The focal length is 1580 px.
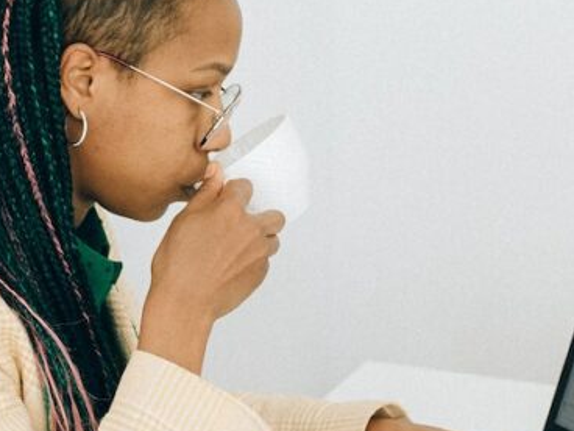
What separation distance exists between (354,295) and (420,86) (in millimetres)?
393

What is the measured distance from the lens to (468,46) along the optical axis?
104 inches

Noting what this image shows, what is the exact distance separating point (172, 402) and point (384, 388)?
0.72 metres

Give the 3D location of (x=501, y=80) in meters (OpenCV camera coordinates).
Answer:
(0.35, -0.22, 2.64)

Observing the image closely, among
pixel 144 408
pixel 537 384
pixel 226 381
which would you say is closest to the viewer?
pixel 144 408

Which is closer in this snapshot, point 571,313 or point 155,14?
point 155,14

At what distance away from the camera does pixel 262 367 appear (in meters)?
2.68

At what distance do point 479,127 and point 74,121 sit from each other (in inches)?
57.0

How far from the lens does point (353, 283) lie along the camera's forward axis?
9.27ft

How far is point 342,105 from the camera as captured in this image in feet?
9.07

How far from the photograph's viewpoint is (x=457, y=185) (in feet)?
8.89

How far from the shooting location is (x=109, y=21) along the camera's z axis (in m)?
1.28

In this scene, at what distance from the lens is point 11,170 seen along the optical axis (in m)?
1.28

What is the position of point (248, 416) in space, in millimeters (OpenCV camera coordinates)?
(-29, 153, 1200)

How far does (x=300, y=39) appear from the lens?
8.70ft

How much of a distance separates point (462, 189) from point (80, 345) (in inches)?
56.9

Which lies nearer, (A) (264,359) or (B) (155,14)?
(B) (155,14)

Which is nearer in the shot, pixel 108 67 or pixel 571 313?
pixel 108 67

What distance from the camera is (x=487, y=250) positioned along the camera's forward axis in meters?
2.71

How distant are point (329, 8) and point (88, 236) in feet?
4.34

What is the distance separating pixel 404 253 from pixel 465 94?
0.30 meters

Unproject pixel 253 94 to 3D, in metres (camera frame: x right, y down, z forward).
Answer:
(-0.05, -0.19, 2.56)

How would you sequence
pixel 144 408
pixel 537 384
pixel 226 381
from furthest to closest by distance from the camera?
pixel 226 381 → pixel 537 384 → pixel 144 408
